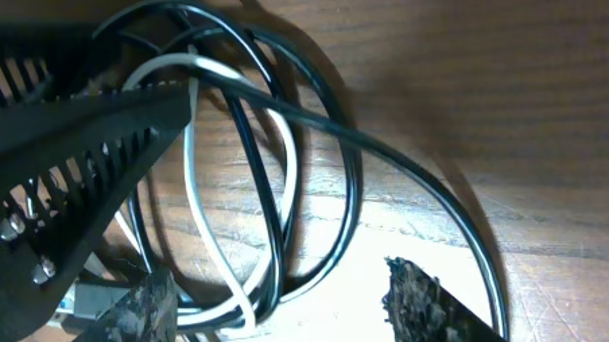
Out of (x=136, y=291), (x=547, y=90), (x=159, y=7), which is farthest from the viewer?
(x=159, y=7)

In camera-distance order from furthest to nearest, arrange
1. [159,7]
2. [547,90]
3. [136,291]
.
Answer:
[159,7]
[547,90]
[136,291]

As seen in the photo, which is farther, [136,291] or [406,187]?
[406,187]

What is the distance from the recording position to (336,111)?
0.14 m

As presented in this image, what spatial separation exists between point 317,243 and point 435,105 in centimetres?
6.0

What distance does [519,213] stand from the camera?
0.13 meters

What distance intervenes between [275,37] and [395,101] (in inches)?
1.73

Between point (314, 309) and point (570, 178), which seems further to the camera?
point (314, 309)

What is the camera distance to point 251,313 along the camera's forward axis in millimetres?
159

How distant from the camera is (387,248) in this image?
0.475 ft

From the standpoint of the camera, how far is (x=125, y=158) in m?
0.12

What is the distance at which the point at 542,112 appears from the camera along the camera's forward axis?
0.12 meters

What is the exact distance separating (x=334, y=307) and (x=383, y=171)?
0.167ft

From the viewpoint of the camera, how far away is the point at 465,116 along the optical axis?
0.429 ft

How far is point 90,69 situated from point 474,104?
12.9 centimetres

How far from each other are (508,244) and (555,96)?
0.04 m

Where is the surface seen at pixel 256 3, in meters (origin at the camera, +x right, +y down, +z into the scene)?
(-0.016, -0.056, 0.144)

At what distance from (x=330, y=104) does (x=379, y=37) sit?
0.083 ft

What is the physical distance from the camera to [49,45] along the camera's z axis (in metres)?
0.14

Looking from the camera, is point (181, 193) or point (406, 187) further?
point (181, 193)

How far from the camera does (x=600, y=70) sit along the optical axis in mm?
119

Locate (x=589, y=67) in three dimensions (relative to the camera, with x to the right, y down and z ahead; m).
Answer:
(0.075, -0.027, 0.119)

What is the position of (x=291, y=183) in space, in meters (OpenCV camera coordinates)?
(-0.005, 0.004, 0.148)
